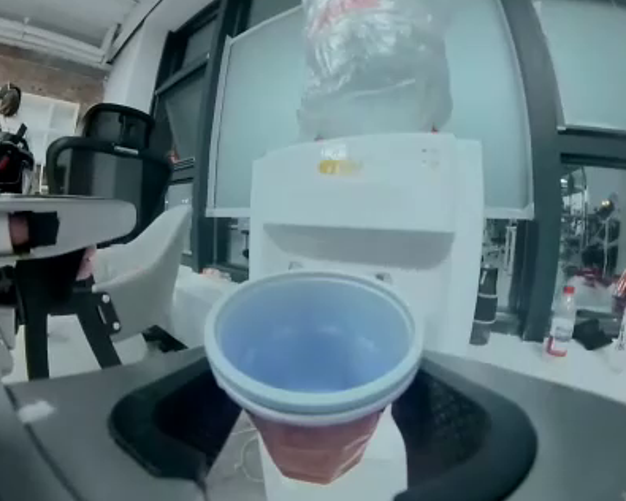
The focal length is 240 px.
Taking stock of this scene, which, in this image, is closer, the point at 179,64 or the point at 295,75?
the point at 295,75

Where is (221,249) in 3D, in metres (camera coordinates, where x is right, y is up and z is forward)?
(-0.595, 0.001, 1.487)

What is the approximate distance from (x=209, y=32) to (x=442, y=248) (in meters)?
2.482

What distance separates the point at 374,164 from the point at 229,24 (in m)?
1.892

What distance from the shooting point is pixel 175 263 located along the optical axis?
1.647 feet

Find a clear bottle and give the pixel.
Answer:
(376, 29)

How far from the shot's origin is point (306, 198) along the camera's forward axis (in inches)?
11.26

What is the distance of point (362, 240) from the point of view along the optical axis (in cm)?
28.9

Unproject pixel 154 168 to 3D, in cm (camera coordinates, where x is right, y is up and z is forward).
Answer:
(-63.8, 31.7, 82.0)

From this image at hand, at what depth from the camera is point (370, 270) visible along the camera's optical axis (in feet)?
0.954

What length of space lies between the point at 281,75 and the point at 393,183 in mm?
1232

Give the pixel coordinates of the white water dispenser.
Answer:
(354, 203)

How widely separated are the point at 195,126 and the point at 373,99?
69.00 inches

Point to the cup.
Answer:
(311, 362)

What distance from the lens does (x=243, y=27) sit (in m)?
1.283

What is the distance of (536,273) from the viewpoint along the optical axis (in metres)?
0.575

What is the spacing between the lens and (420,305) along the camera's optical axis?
262 millimetres

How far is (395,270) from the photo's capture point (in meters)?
0.275

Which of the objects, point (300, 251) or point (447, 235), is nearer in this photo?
point (447, 235)

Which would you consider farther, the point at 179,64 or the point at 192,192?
the point at 179,64
